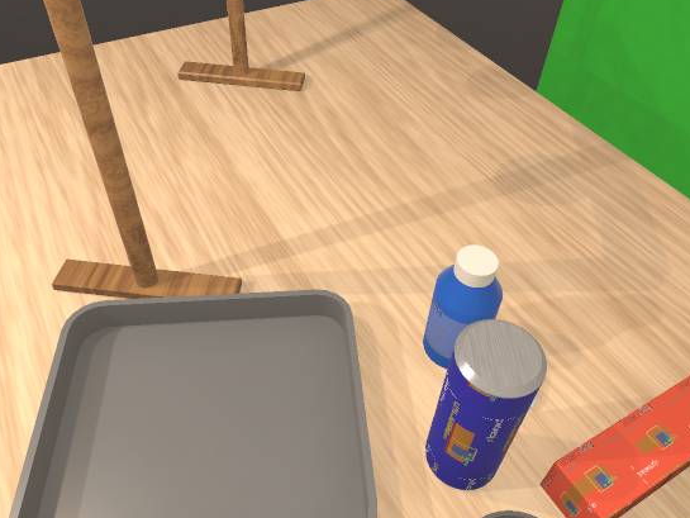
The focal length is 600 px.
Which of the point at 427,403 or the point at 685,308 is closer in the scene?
the point at 427,403

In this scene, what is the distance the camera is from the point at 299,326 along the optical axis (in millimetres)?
511

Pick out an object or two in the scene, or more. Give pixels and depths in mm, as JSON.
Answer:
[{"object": "bottle", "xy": [461, 300], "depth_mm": 435}, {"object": "can", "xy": [483, 402], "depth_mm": 337}, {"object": "box", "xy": [652, 445], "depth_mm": 411}]

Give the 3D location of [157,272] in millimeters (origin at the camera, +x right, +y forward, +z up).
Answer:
(-166, 534, -12)

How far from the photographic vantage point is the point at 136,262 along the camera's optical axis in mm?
497

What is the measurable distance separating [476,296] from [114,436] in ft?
0.920

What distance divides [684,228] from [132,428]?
1.829ft

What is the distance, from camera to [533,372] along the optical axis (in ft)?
1.096

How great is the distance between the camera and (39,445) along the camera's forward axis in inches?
16.01

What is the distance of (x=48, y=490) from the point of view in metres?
0.411

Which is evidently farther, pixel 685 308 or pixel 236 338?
pixel 685 308

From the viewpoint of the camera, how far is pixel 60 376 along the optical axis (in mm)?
446

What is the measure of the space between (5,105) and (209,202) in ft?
1.025

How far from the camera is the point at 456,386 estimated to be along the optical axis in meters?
0.349

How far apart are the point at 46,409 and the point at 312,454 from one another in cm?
18.7

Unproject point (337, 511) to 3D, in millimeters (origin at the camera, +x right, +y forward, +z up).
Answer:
(-5, 409, -170)

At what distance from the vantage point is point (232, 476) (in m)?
0.422

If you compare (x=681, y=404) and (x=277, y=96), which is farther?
(x=277, y=96)
